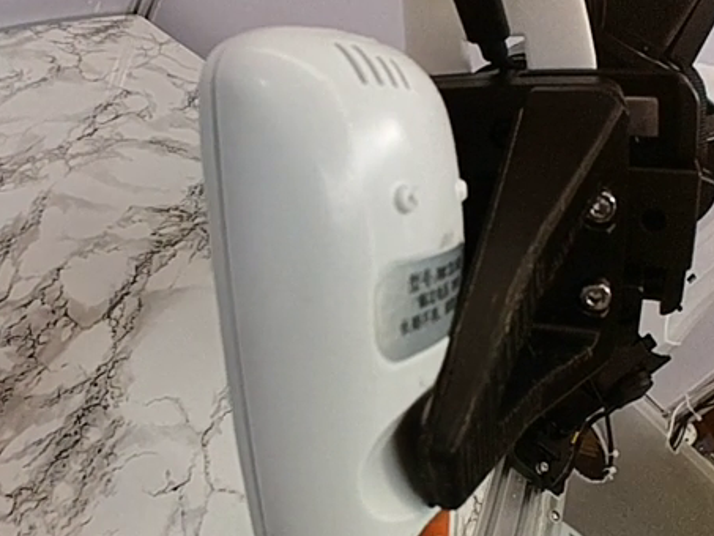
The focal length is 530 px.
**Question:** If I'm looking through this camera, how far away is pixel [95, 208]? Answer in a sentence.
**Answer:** Pixel [95, 208] lies at roughly 393 millimeters from the camera.

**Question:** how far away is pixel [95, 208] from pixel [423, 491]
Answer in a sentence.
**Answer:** Going straight from pixel [423, 491] to pixel [95, 208] covers 399 millimeters.

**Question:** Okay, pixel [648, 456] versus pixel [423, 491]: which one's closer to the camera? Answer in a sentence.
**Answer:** From the camera's viewpoint, the closer of pixel [648, 456] and pixel [423, 491] is pixel [423, 491].

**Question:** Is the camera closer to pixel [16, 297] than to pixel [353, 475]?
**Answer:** No.

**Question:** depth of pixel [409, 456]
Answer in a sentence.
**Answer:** The depth of pixel [409, 456] is 67 millimeters.

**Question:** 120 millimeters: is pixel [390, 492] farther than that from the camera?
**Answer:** No.

